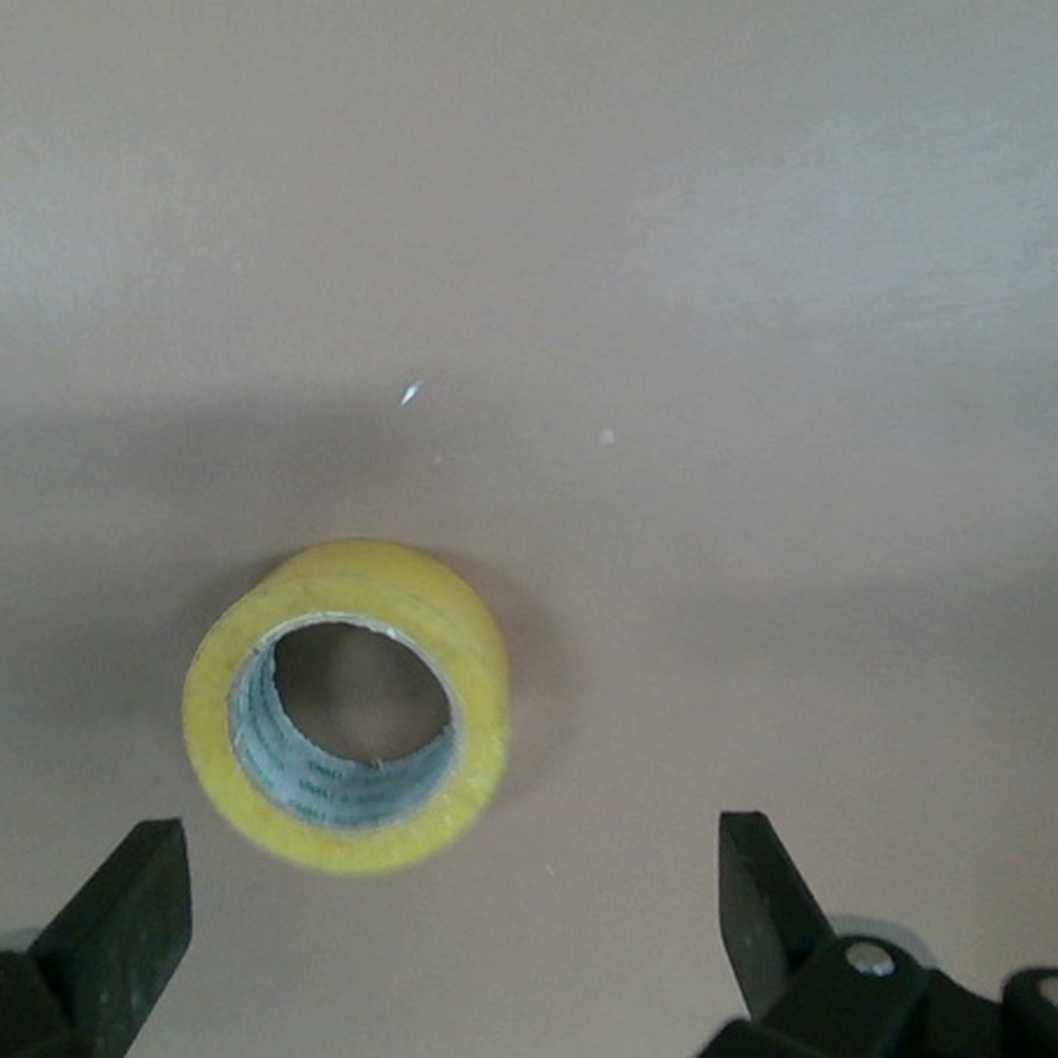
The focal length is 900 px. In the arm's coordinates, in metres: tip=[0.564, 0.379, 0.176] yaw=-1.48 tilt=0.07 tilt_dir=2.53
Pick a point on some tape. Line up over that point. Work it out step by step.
Tape: at (340, 815)
Where the gripper would land: (502, 585)
Error right in the image ≈ -0.055 m
Error up in the image ≈ -0.072 m
Image right, in the arm's axes = (cos(yaw), sin(yaw)) = (cos(-1.48), sin(-1.48)) = (0.091, -0.996)
Image up, in the arm's axes = (-sin(yaw), cos(yaw)) = (0.996, 0.091)
Move = error right × image right + error up × image up = -0.055 × (0.091, -0.996) + (-0.072) × (0.996, 0.091) = (-0.077, 0.048) m
New position = tip + move = (0.564, 0.379) + (-0.077, 0.048) = (0.487, 0.427) m
Length of the move = √((-0.077)² + 0.048²) = 0.091 m
Already lined up (within 0.02 m)? 0.091 ≥ 0.02, so no
